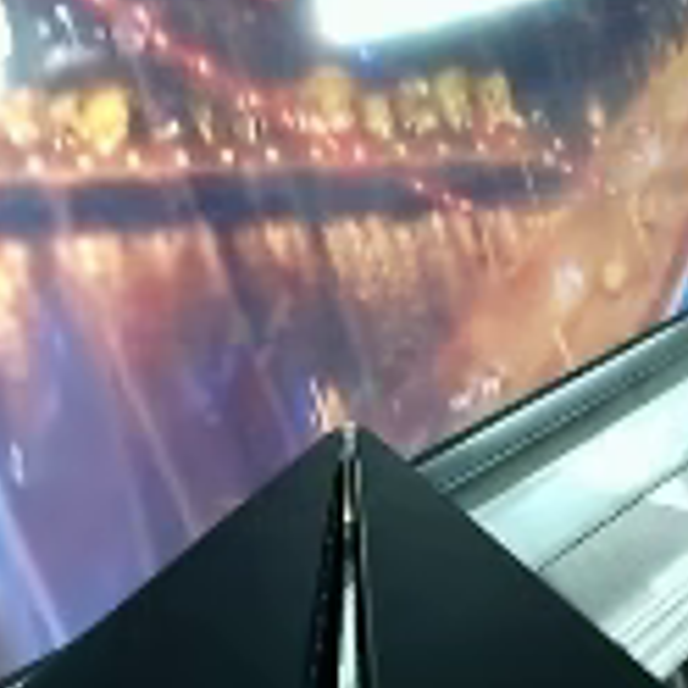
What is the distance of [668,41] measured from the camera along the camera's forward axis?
0.731 meters

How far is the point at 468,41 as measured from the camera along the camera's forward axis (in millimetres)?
616

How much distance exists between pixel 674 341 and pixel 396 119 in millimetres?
227

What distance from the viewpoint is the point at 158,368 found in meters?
0.483

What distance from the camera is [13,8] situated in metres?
0.453

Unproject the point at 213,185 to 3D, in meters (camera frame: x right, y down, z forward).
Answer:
(-0.050, -0.060, 0.507)

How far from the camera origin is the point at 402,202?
57.7 cm

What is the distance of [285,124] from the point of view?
0.534 metres

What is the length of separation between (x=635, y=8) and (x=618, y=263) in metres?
0.145

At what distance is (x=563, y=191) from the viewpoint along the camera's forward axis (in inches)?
25.77

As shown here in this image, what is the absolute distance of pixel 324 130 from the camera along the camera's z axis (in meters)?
0.549

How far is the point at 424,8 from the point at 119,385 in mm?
239

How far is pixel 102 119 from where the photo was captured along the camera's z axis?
47.4 centimetres

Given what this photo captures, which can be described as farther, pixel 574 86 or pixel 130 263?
pixel 574 86

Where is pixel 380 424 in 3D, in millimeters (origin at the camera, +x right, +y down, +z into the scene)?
(15, 33, 557)

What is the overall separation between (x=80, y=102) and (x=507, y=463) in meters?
0.266

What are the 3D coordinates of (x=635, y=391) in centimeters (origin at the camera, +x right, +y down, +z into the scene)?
(14.9, 2.4, 68.5)

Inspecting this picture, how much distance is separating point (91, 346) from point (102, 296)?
19 mm

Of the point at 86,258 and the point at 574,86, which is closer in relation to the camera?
the point at 86,258
